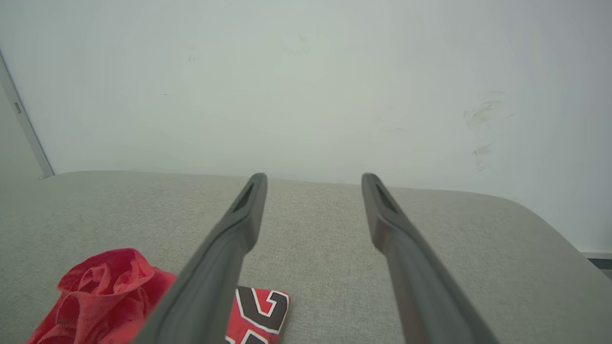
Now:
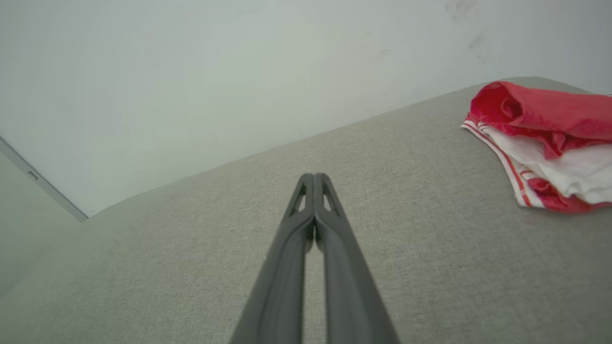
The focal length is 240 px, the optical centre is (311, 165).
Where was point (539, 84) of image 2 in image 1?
[526, 214]
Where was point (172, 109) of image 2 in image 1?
[187, 104]
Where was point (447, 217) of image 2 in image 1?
hidden
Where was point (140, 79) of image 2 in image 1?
[169, 66]
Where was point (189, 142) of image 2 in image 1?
[190, 139]
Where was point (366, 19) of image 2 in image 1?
[393, 97]
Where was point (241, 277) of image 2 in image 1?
hidden
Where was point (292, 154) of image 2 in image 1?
[287, 195]
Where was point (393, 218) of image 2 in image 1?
[369, 305]
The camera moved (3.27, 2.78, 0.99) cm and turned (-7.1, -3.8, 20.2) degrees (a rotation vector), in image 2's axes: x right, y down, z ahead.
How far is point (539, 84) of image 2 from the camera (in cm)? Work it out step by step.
Match in image 1: (526, 214)
Lens distortion: too large to triangulate
Depth by eye ~ 35.2 cm
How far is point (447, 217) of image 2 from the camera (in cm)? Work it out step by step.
Match in image 1: hidden, so can't triangulate
Depth by eye ~ 21.2 cm
